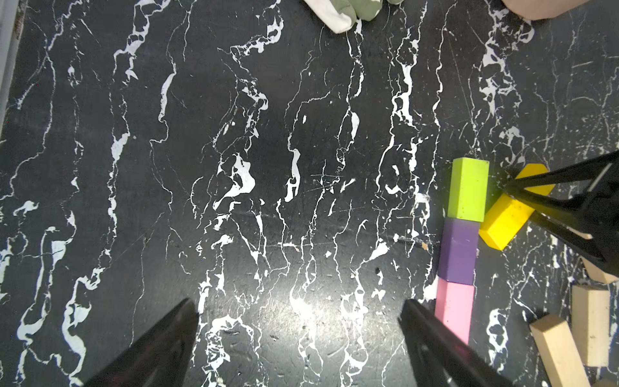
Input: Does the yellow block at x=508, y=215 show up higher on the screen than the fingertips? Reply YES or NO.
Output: YES.
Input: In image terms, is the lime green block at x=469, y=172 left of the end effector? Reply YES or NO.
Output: NO
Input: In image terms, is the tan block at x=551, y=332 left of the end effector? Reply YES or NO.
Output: NO
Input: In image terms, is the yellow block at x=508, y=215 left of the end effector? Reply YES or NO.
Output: NO
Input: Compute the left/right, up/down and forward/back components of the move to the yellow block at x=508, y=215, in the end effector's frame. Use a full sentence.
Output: The gripper should go 21.0cm to the right, 3.4cm down and 12.3cm forward.
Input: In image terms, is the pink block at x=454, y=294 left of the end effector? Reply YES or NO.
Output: NO
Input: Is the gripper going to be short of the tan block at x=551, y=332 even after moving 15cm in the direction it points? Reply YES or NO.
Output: NO
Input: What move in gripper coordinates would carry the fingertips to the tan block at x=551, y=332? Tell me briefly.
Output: Move 25.8cm to the right, 13.7cm down and 7.5cm forward.
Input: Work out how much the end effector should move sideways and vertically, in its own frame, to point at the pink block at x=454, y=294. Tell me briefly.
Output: Go 15.4cm to the right and 10.0cm down.
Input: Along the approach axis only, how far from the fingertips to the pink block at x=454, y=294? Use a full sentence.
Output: Depth-wise, along the approach, the pink block at x=454, y=294 lies in front of the fingers by 8.8cm.
